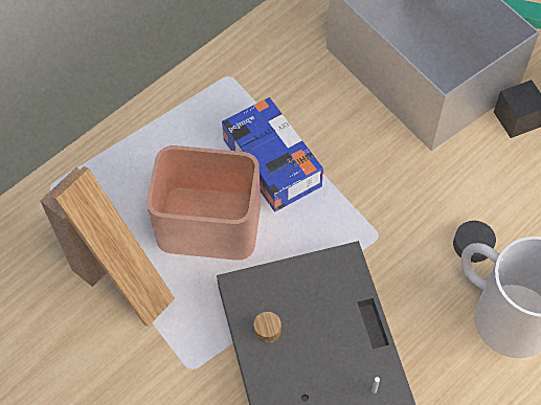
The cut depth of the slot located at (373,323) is 1.6 centimeters.
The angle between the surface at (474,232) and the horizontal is 0°.
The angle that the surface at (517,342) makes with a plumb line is 0°.
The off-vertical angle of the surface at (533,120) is 0°.
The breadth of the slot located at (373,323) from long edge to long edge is 1.8 centimeters.
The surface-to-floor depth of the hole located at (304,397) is 0.7 centimeters.
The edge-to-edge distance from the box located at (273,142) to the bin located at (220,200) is 0.6 centimeters.
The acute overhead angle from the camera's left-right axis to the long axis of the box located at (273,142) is 58°.
